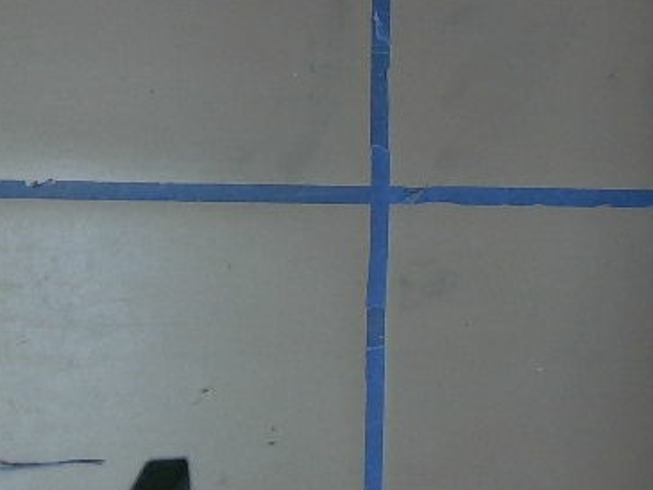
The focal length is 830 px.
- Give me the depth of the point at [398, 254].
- 45.7 centimetres.
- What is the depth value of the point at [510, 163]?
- 44.6 centimetres.
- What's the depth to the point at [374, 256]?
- 45.8 centimetres.
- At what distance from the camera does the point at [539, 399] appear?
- 46.7 centimetres.
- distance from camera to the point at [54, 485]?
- 48.8 centimetres.
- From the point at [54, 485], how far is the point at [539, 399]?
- 27.5 centimetres.
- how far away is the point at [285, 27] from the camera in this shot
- 43.9 centimetres.
